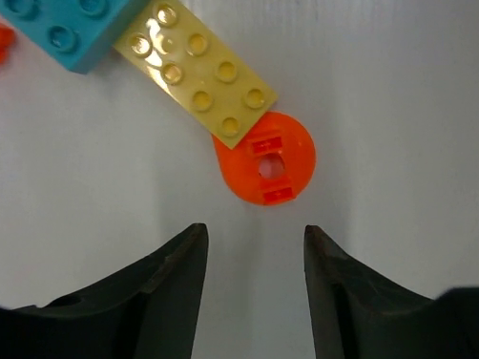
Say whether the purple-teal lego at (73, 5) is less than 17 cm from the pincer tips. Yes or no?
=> Yes
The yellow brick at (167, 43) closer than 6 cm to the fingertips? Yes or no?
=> No
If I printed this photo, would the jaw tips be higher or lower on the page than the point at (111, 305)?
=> Higher
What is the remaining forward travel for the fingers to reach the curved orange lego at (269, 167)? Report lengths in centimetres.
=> 3.9 cm
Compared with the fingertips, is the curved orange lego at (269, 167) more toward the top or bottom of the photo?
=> Top
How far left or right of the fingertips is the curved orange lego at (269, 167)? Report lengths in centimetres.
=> Right by 0.6 cm
